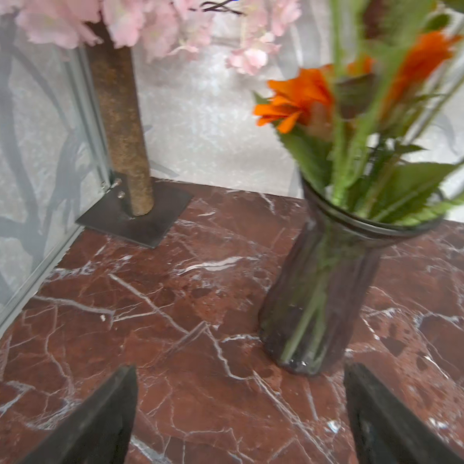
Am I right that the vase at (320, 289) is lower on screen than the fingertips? no
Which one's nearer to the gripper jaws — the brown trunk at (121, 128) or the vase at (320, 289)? the vase
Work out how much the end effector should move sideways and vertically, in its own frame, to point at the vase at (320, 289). 6.6 cm to the right; 4.9 cm down
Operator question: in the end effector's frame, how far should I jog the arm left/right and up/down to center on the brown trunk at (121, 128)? 15.6 cm to the left; 4.6 cm up
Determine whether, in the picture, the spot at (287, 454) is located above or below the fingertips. below
